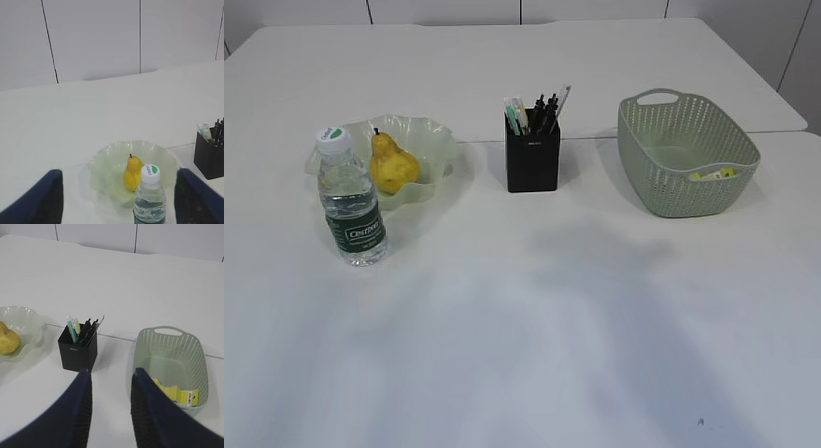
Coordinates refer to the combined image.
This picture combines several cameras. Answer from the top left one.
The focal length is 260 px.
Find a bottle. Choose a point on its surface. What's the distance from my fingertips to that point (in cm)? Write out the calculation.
Where the fingertips would meet: pixel (119, 187), depth ≈ 12.0 cm
Bottle: pixel (149, 210), depth ≈ 45.4 cm
Forward = object depth − fingertip depth = 45.4 − 12.0 = 33.4 cm
Right of the fingertips ≈ 6.0 cm
Down from the fingertips ≈ 12.7 cm
Total distance = √(forward² + right² + down²) = √(33.4² + 6.0² + 12.7²) = 36.2 cm
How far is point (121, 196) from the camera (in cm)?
62.3
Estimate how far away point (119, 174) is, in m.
0.687
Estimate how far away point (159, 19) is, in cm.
117.2
